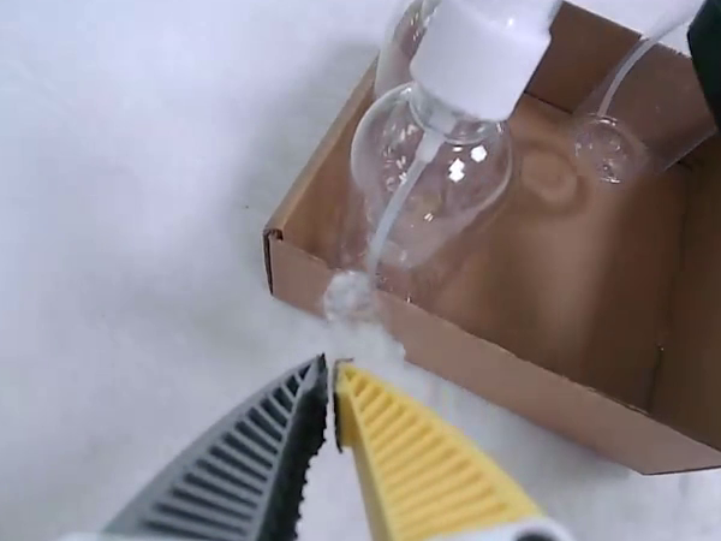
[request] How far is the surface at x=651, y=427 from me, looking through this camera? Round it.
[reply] About 0.16 meters
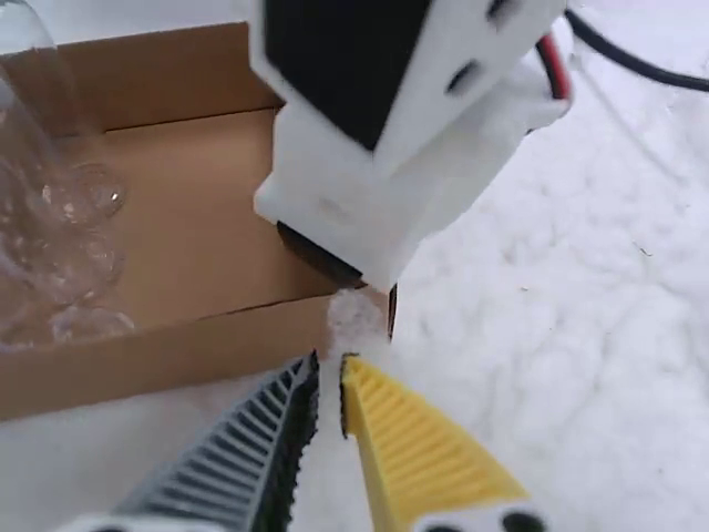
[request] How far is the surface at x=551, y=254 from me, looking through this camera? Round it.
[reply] About 0.24 meters
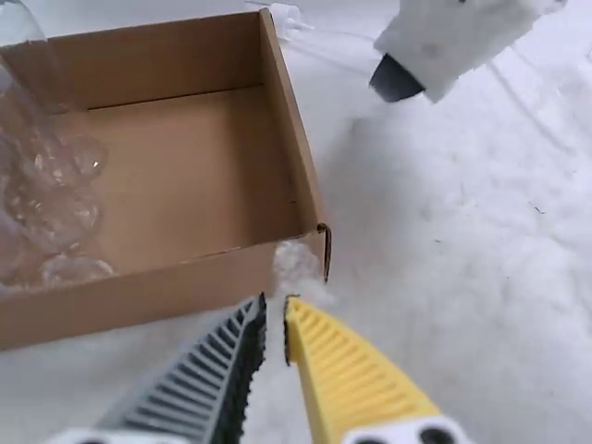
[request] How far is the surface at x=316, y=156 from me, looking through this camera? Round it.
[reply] About 0.26 meters
